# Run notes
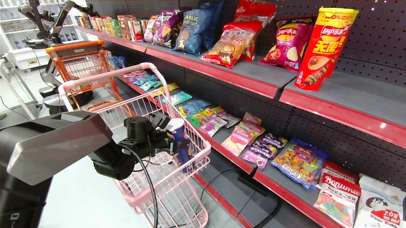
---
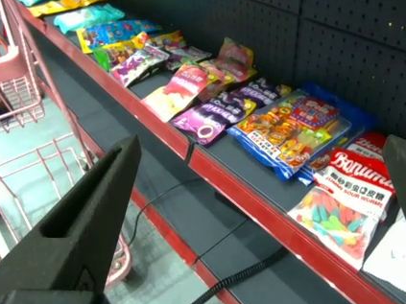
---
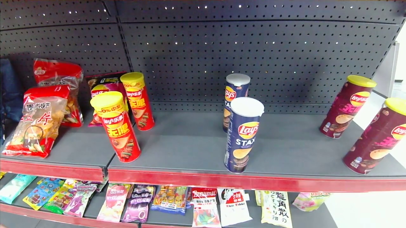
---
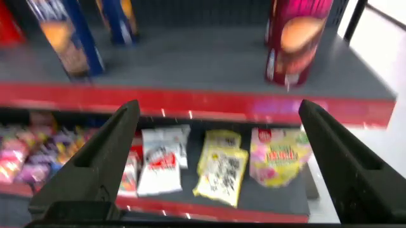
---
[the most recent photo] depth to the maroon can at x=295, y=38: 0.264 meters
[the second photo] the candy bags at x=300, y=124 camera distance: 0.581 meters
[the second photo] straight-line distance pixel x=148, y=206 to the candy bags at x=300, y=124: 0.621 meters
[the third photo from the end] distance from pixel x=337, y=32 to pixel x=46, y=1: 1.160 meters
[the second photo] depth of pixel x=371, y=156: 0.528 meters
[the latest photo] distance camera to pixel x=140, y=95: 0.337 meters
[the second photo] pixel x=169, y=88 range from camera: 0.737 meters
